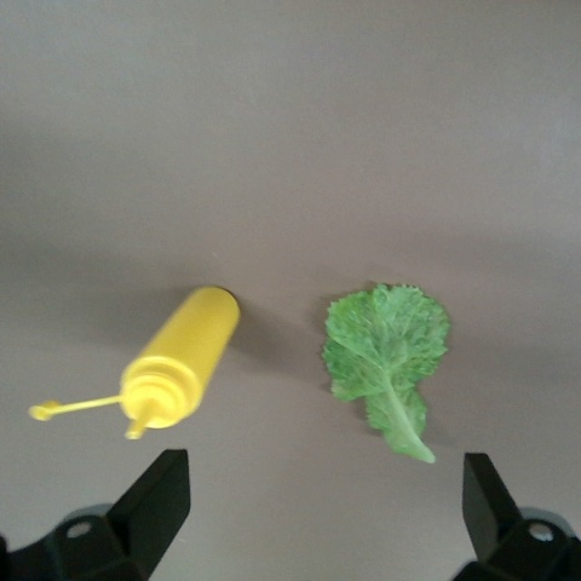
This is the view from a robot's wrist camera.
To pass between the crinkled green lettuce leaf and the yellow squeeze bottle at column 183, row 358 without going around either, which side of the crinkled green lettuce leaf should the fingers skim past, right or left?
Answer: Left.
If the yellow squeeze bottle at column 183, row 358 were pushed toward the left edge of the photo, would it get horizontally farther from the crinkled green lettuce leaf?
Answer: Yes.
